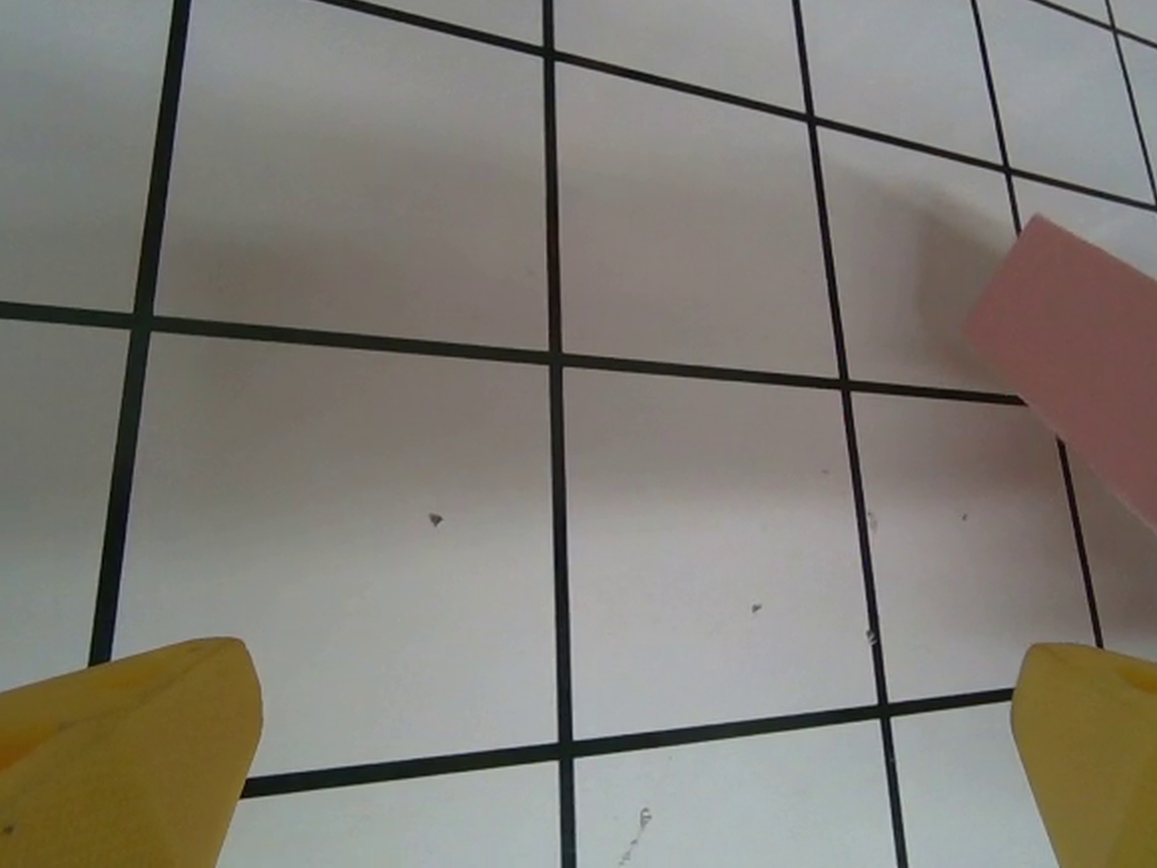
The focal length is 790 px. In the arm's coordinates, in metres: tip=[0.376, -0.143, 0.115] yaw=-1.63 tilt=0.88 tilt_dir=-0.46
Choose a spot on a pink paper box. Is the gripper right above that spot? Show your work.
Pink paper box: at (1154, 388)
Going straight down, the gripper lands at: (438, 670)
Gap right in the image ~ 0.162 m
Gap up in the image ~ 0.070 m
Image right, in the arm's axes = (cos(yaw), sin(yaw)) = (cos(-1.63), sin(-1.63)) = (-0.059, -0.998)
Image up, in the arm's axes = (-sin(yaw), cos(yaw)) = (0.998, -0.059)
Move = gap right * image right + gap up * image up = 0.162 * (-0.059, -0.998) + 0.070 * (0.998, -0.059) = (0.060, -0.166) m
Goal = tip + move = (0.376, -0.143) + (0.060, -0.166) = (0.436, -0.309) m
Distance to move = sqrt(0.060**2 + (-0.166)**2) = 0.177 m
Lined up (within 0.02 m)? 0.177 >= 0.02, so no
